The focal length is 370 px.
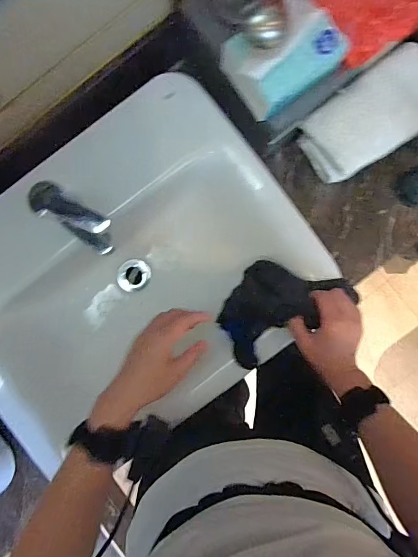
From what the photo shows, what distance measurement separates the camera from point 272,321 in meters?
0.539

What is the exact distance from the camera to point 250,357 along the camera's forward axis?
1.784 feet

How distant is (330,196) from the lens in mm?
649

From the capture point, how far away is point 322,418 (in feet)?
1.572

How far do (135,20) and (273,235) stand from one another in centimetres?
36.9

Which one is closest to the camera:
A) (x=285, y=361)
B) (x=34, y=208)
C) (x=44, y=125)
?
(x=34, y=208)

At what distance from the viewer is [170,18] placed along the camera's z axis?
550 mm

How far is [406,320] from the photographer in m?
1.274

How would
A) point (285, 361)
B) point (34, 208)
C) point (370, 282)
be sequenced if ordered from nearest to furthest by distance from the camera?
point (34, 208), point (285, 361), point (370, 282)

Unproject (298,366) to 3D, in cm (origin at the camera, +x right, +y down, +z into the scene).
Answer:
(12.1, 12.0, 51.2)

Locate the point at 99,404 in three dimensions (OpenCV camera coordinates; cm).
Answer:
(-12.0, 13.8, 40.3)

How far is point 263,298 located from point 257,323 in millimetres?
39

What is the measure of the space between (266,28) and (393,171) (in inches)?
13.91

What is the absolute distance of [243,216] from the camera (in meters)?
0.632

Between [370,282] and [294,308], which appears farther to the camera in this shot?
[370,282]

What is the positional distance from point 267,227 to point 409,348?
0.926 metres

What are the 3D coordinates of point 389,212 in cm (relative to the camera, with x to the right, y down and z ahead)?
(30.1, -11.1, 63.9)

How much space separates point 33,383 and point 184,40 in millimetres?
606

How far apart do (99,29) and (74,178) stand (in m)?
0.201

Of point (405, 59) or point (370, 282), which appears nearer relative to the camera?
point (405, 59)

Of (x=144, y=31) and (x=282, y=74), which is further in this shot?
(x=144, y=31)

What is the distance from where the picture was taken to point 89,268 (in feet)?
2.122

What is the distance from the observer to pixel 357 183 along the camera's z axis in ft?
2.111
